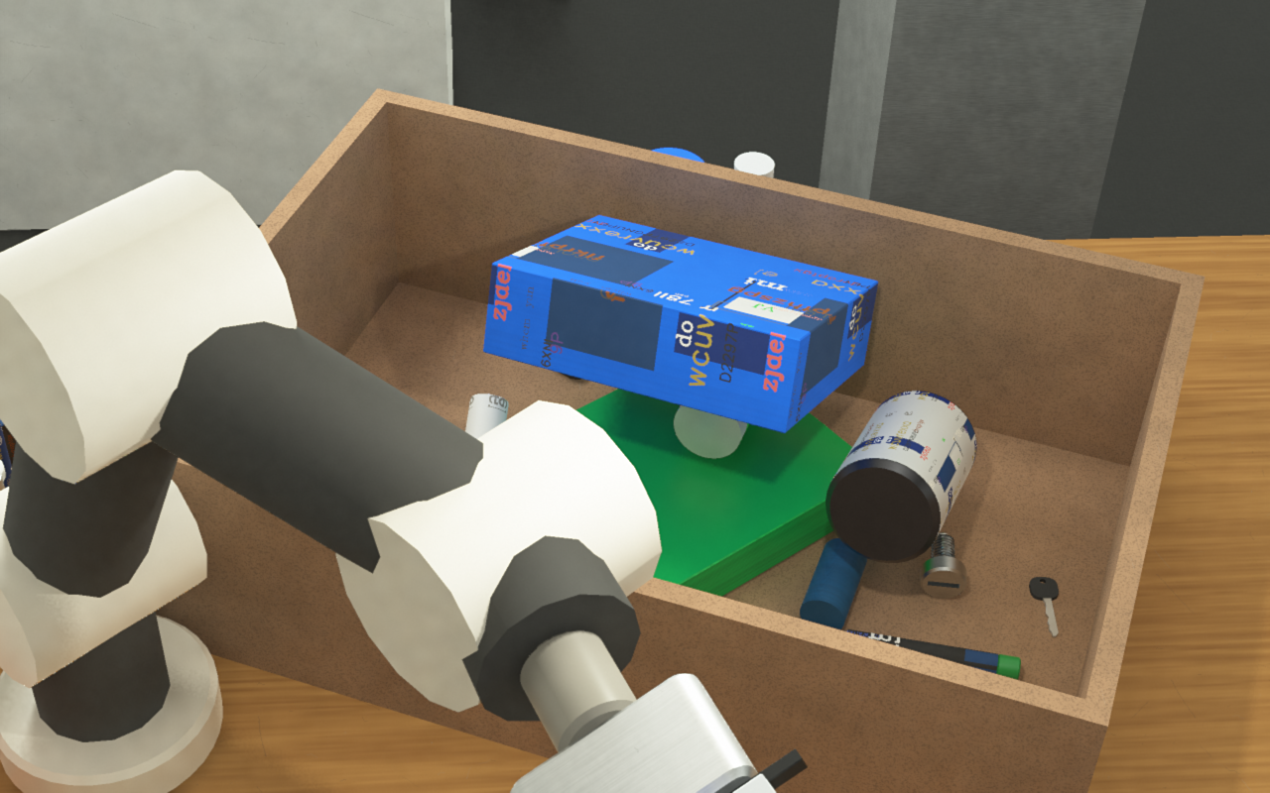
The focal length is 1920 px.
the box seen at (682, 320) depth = 116 centimeters
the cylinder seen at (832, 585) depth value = 124 centimeters
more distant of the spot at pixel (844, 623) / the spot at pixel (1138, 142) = The spot at pixel (1138, 142)
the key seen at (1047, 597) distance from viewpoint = 127 centimeters
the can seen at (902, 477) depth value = 118 centimeters
